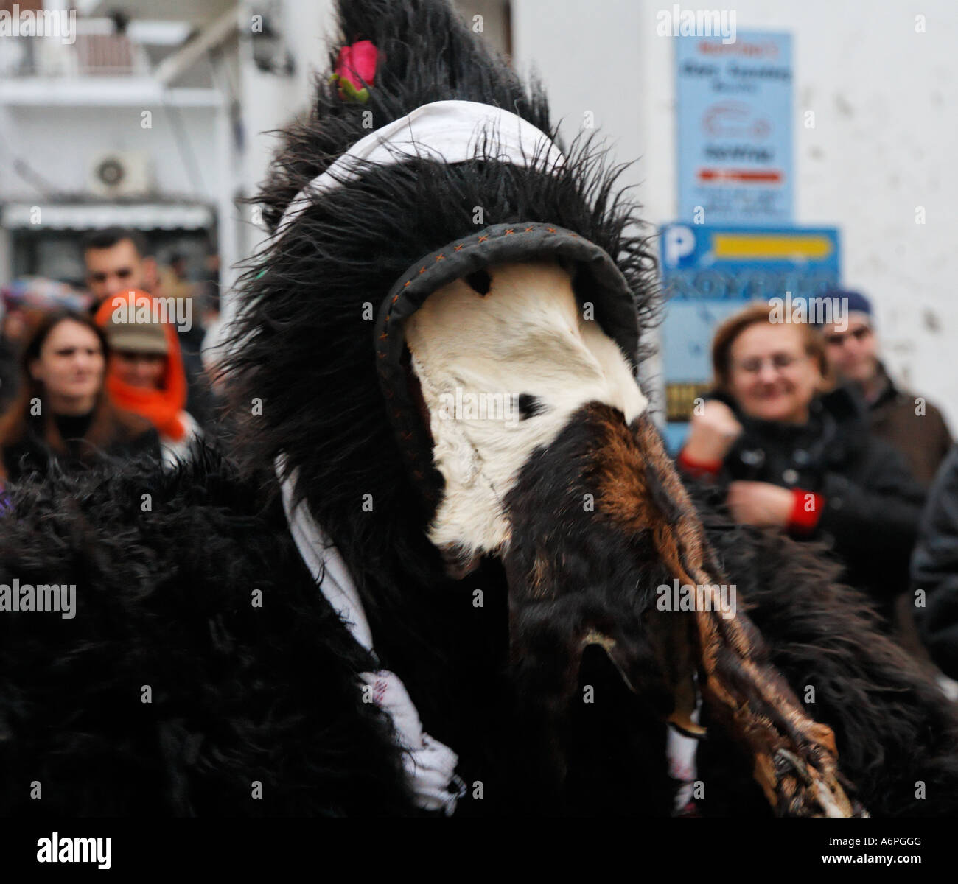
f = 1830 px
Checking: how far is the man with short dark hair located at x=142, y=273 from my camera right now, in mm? Around 4351mm
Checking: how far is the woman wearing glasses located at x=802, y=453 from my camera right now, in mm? Around 3660mm
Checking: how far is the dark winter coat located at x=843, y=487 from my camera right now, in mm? Around 3583mm
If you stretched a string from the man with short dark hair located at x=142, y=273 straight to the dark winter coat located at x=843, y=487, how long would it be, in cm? Around 177.0cm
